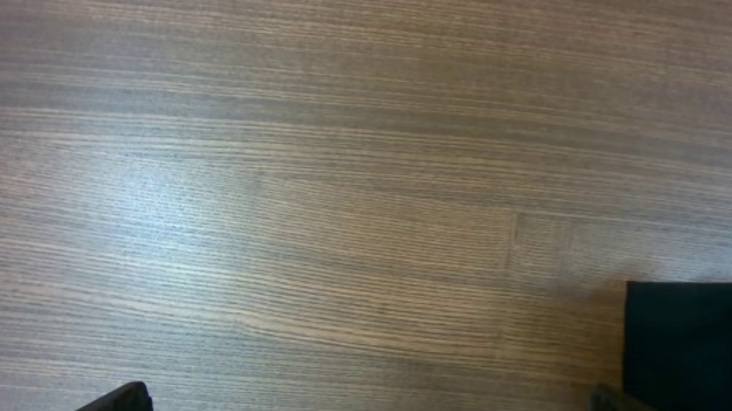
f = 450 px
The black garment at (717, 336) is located 28.1 centimeters from the end effector's fingertips.
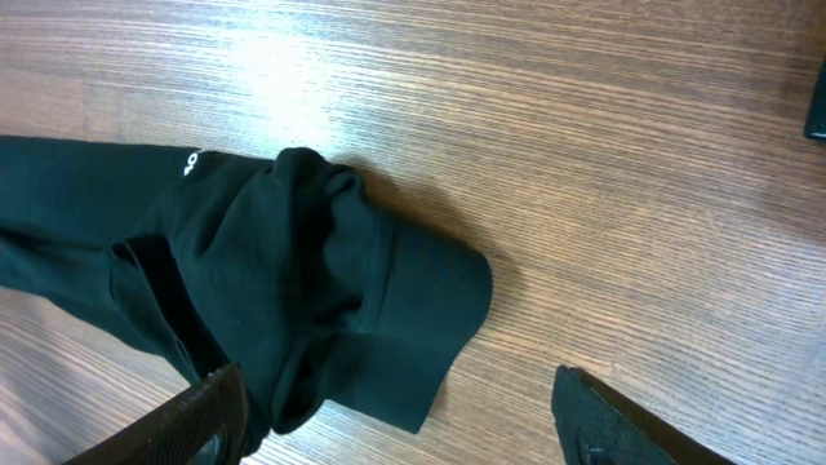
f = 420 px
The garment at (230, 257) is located 15.2 centimeters from the end effector's fingertips.
